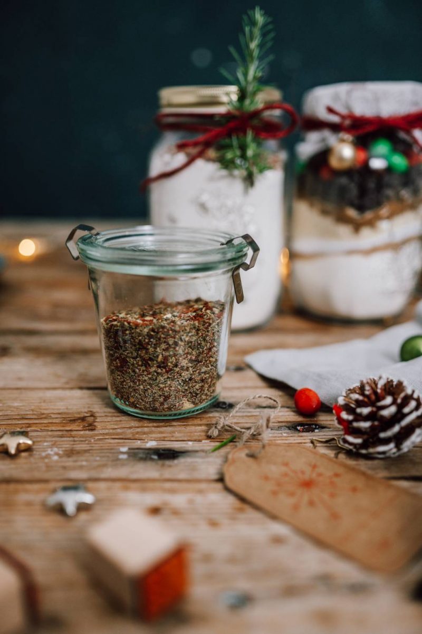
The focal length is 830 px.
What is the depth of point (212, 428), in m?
0.472
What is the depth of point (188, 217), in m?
0.592
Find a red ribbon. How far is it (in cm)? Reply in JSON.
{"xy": [219, 130], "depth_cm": 56.1}
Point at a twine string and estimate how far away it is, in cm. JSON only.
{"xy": [249, 430], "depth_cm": 46.6}
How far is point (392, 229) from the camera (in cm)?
60.2
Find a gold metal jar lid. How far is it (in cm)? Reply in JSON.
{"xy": [209, 96], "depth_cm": 57.1}
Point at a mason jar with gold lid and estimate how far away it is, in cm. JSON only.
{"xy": [221, 190], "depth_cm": 58.2}
